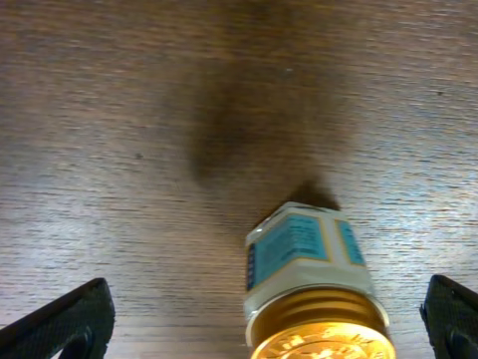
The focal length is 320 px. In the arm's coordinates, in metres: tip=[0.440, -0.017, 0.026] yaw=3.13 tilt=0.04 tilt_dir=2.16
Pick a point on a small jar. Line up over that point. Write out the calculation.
Small jar: pixel (316, 314)
Where the gripper would land: (268, 294)
Offset right in the image: about 0.012 m
Offset up in the image: about 0.008 m (as if seen from straight overhead; perspective puts the point's pixel below the landing spot)
Image right, in the arm's axes = (cos(yaw), sin(yaw)) = (cos(3.13), sin(3.13)) = (-1.000, 0.012)
Image up, in the arm's axes = (-sin(yaw), cos(yaw)) = (-0.012, -1.000)
Move = offset right * image right + offset up * image up = 0.012 * (-1.000, 0.012) + 0.008 * (-0.012, -1.000) = (-0.012, -0.008) m
Target = tip + move = (0.440, -0.017) + (-0.012, -0.008) = (0.428, -0.025) m
Length of the move = sqrt((-0.012)^2 + (-0.008)^2) = 0.014 m
Lined up already (within 0.02 m)? 0.014 < 0.02, so yes
